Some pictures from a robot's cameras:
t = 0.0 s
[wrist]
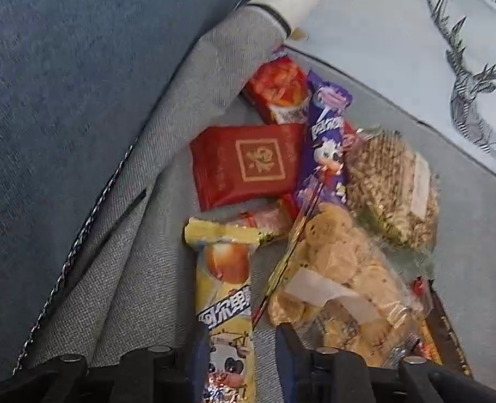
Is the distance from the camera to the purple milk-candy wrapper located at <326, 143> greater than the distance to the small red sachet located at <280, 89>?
No

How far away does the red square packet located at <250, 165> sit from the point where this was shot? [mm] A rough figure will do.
About 253 mm

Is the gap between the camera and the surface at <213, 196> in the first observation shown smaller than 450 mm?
Yes

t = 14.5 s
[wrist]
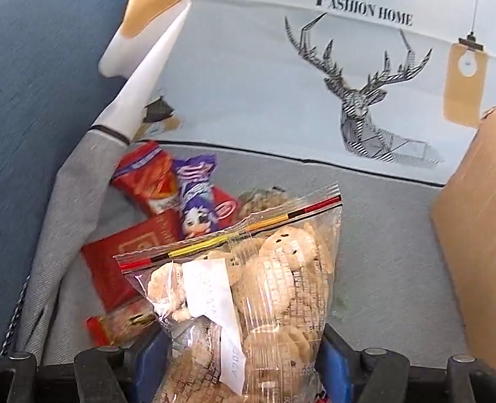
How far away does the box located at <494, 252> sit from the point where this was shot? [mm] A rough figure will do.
About 259 mm

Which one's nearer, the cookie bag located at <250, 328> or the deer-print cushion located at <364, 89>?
The cookie bag

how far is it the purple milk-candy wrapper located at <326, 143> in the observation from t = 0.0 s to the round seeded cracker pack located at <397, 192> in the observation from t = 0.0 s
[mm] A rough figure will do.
About 57 mm

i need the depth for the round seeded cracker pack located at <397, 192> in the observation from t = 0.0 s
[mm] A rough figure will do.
About 255 mm

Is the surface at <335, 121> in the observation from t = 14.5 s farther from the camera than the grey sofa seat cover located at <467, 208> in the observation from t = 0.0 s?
Yes

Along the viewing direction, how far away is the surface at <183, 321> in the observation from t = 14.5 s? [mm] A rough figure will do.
About 124 mm

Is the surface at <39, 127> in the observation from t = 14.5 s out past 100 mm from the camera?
Yes

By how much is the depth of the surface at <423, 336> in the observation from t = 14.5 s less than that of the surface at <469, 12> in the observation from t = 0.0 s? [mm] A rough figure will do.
123 mm

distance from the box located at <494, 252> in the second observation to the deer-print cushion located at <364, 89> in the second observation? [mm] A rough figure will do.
About 285 mm

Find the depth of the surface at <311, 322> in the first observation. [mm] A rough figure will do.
About 211 mm

